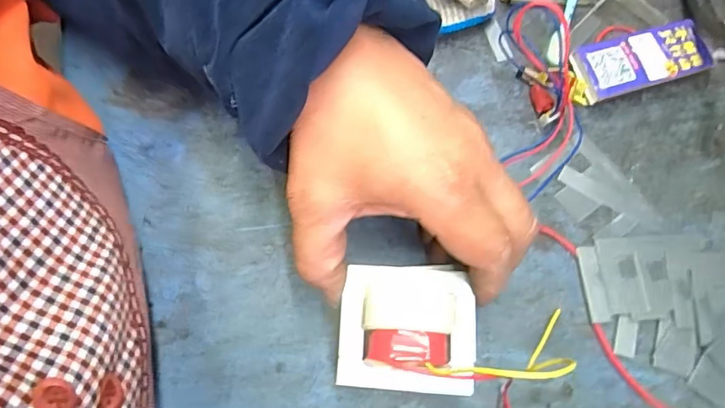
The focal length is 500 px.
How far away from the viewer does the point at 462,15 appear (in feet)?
1.069

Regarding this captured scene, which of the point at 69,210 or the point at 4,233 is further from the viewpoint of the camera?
the point at 69,210

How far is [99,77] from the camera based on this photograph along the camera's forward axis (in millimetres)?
332

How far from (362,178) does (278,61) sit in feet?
0.197

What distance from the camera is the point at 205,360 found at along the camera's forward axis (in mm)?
280

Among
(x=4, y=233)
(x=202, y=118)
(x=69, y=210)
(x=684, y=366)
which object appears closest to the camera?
(x=4, y=233)

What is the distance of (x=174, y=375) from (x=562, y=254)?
0.765 ft

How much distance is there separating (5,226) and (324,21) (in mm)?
144

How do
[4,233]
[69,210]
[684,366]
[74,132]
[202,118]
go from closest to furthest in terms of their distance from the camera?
[4,233] → [69,210] → [74,132] → [684,366] → [202,118]

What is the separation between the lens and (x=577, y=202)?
0.307 meters

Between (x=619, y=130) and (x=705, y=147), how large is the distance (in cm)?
5.4

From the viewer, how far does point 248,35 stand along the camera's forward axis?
0.717 feet

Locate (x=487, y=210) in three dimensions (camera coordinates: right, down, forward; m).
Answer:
(0.055, 0.003, 0.219)

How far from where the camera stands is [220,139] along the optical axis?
1.048ft

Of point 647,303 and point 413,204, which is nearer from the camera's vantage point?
point 413,204

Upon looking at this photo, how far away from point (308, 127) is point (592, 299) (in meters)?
0.189

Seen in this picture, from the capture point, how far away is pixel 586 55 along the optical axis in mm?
317

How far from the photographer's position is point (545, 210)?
1.003ft

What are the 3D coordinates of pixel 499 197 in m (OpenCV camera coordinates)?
(0.062, -0.003, 0.225)

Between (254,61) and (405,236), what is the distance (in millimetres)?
135

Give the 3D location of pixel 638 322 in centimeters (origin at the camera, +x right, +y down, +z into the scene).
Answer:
(15.6, 6.7, 28.3)

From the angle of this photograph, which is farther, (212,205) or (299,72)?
(212,205)

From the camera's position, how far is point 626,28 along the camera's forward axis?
33.6 cm
